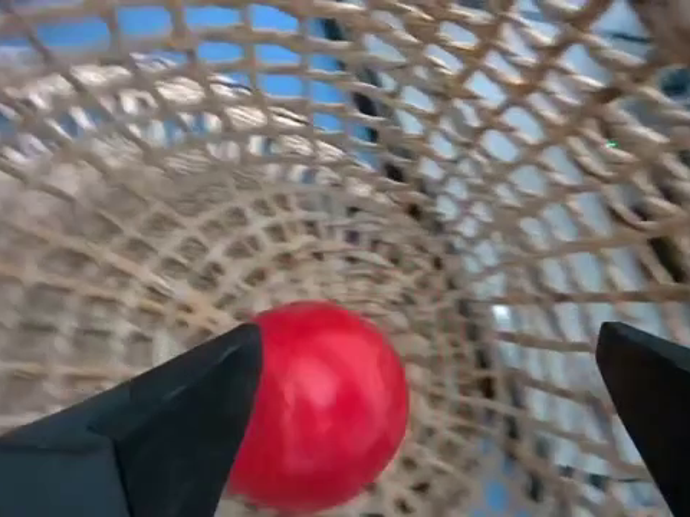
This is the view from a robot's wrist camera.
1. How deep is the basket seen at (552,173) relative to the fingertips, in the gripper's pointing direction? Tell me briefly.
Still 12.2 cm.
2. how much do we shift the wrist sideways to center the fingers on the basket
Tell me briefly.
Probably 6.7 cm to the right.
